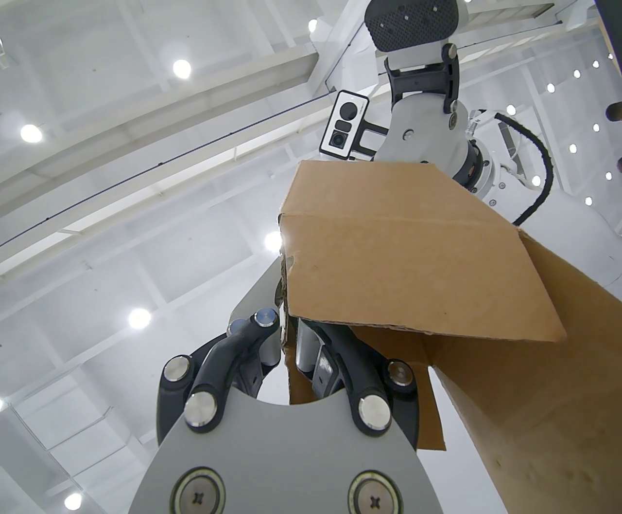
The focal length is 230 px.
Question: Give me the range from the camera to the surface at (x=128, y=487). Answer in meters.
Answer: In this image, the depth of the surface at (x=128, y=487) is roughly 3.35 m.

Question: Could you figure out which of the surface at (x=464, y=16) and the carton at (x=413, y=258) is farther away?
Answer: Of the surface at (x=464, y=16) and the carton at (x=413, y=258), the one farther from the camera is the surface at (x=464, y=16).

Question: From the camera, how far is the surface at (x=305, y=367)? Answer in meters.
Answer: The image puts the surface at (x=305, y=367) at a depth of 0.10 m.

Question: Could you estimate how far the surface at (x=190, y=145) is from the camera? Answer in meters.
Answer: Relative to the camera, the surface at (x=190, y=145) sits at a depth of 3.36 m.

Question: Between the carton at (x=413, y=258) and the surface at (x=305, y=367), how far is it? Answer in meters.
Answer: A string stretched from the surface at (x=305, y=367) to the carton at (x=413, y=258) would measure 0.06 m.

